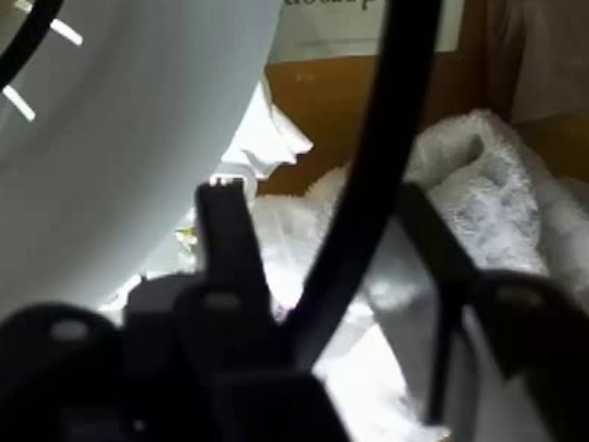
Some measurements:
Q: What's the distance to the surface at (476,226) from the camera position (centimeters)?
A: about 46.4 centimeters
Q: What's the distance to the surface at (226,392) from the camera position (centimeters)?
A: about 10.3 centimeters
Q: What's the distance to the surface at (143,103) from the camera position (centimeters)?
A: about 29.0 centimeters
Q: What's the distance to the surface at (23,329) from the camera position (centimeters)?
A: about 11.7 centimeters
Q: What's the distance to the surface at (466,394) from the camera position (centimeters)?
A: about 13.7 centimeters
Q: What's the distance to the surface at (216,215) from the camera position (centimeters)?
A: about 15.5 centimeters
